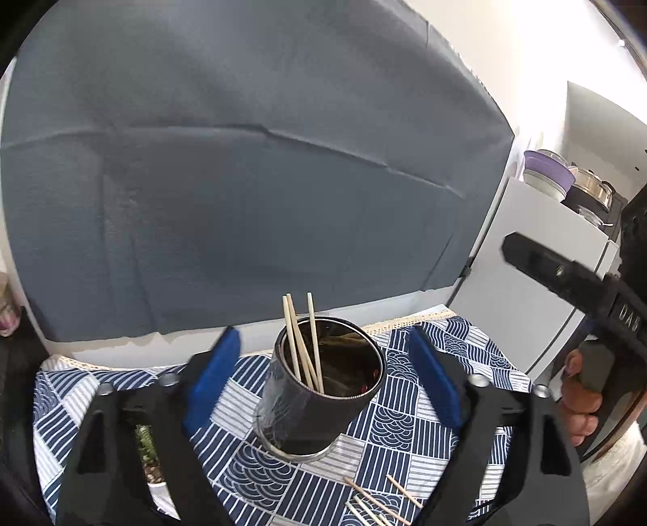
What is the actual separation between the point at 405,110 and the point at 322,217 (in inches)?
8.99

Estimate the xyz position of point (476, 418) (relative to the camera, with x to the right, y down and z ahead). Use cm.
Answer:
(5.2, 5.2, 6.0)

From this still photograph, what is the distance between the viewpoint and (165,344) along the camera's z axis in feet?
1.110

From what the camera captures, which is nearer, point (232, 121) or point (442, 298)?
point (232, 121)

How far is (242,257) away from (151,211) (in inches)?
5.66

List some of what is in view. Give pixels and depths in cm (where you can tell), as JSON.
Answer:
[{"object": "blue patterned cloth", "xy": [416, 441], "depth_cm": 29.2}, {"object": "small potted plant", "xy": [148, 453]}, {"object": "dark cylindrical cup", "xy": [320, 409], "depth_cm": 17.8}, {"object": "grey backdrop", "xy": [251, 194], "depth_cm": 29.4}, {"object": "white cabinet", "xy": [529, 291], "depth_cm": 64.1}]

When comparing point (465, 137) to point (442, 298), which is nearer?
point (465, 137)

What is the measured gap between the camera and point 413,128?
36.3 centimetres

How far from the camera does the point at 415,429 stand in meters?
0.314

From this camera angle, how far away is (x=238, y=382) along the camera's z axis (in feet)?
1.024

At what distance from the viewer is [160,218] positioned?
24.5cm

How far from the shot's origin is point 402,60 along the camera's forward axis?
275 mm

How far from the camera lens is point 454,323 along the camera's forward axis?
602mm

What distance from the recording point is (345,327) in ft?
0.839

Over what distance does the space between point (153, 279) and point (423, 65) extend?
532mm

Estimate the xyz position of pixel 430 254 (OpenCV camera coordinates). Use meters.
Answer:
(0.288, -0.026, 0.623)

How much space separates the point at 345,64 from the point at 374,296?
0.488 m

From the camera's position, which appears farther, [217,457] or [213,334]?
[213,334]
